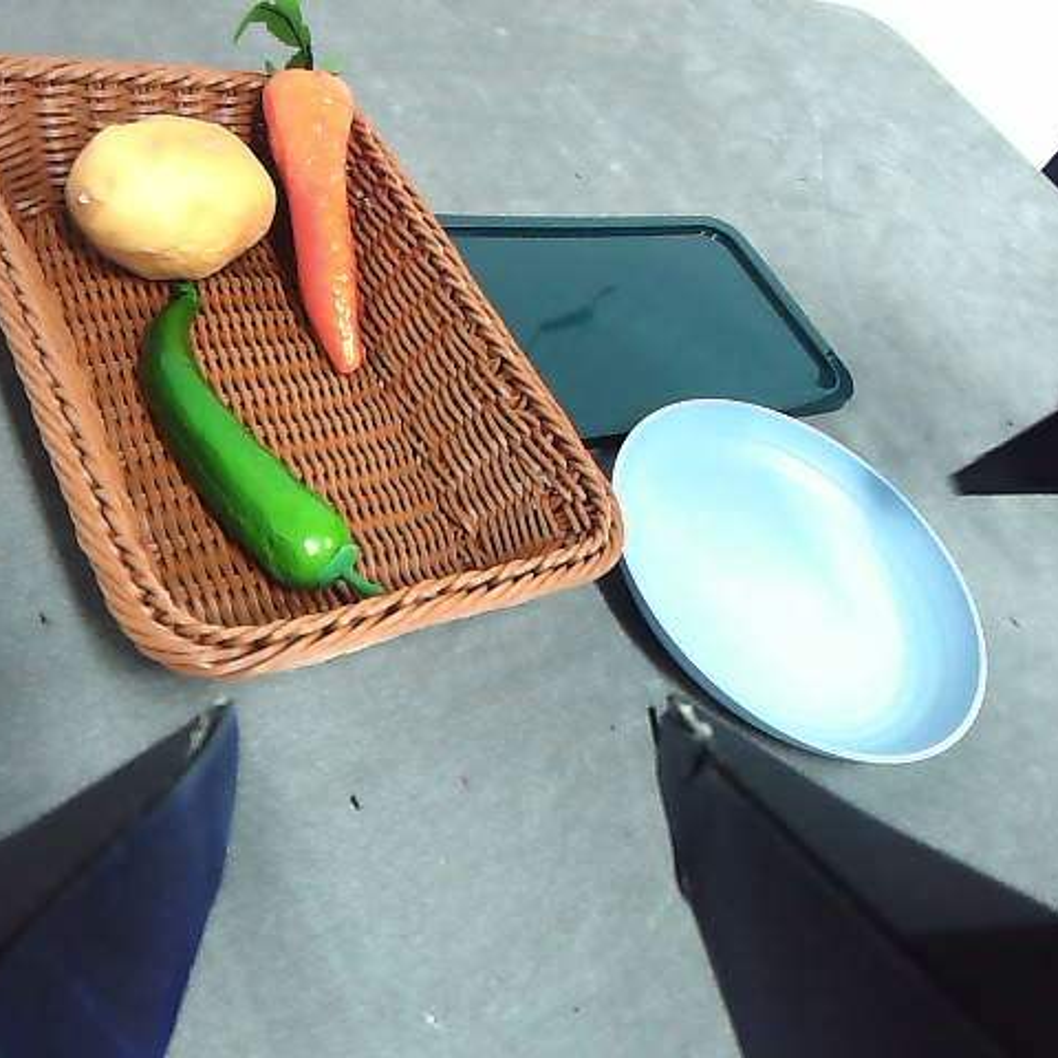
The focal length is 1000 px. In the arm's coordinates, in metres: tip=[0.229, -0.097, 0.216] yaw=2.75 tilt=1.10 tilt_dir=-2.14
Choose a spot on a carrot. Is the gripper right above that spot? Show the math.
Carrot: at (318, 166)
Where the gripper would land: below the image
Gap right in the image ≈ -0.018 m
Gap up in the image ≈ 0.341 m
Image right, in the arm's axes = (cos(yaw), sin(yaw)) = (cos(2.75), sin(2.75)) = (-0.924, 0.382)
Image up, in the arm's axes = (-sin(yaw), cos(yaw)) = (-0.382, -0.924)
Move = gap right × image right + gap up × image up = -0.018 × (-0.924, 0.382) + 0.341 × (-0.382, -0.924) = (-0.114, -0.322) m
Goal = tip + move = (0.229, -0.097) + (-0.114, -0.322) = (0.115, -0.419) m
Length of the move = √((-0.114)² + (-0.322)²) = 0.342 m
Lined up (within 0.02 m)? 0.342 ≥ 0.02, so no
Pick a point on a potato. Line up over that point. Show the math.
Potato: at (173, 197)
Where the gripper would land: below the image
Gap right in the image ≈ -0.071 m
Gap up in the image ≈ 0.291 m
Image right, in the arm's axes = (cos(yaw), sin(yaw)) = (cos(2.75), sin(2.75)) = (-0.924, 0.382)
Image up, in the arm's axes = (-sin(yaw), cos(yaw)) = (-0.382, -0.924)
Move = gap right × image right + gap up × image up = -0.071 × (-0.924, 0.382) + 0.291 × (-0.382, -0.924) = (-0.046, -0.296) m
Goal = tip + move = (0.229, -0.097) + (-0.046, -0.296) = (0.183, -0.393) m
Length of the move = √((-0.046)² + (-0.296)²) = 0.300 m
Lined up before moving (within 0.02 m)? 0.300 ≥ 0.02, so no
